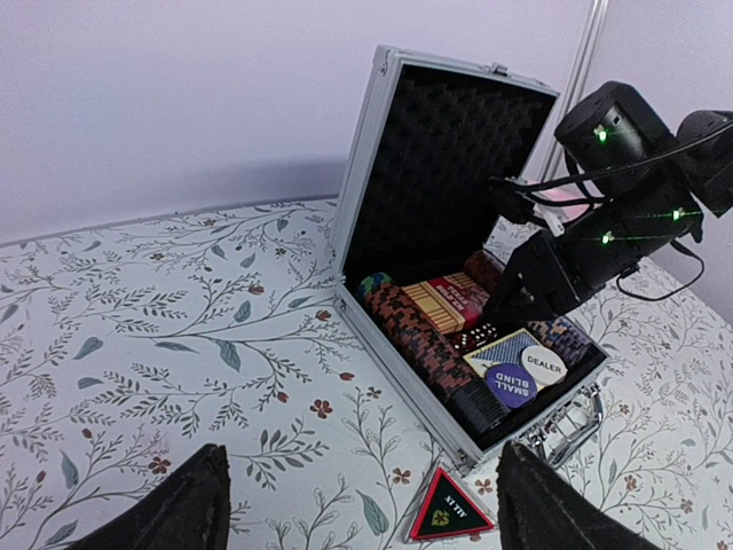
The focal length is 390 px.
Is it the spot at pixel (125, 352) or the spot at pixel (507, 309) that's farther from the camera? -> the spot at pixel (507, 309)
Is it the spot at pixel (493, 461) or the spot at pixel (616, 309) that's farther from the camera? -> the spot at pixel (616, 309)
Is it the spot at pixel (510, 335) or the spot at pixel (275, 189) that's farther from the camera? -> the spot at pixel (275, 189)
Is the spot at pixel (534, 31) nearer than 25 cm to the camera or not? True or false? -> false
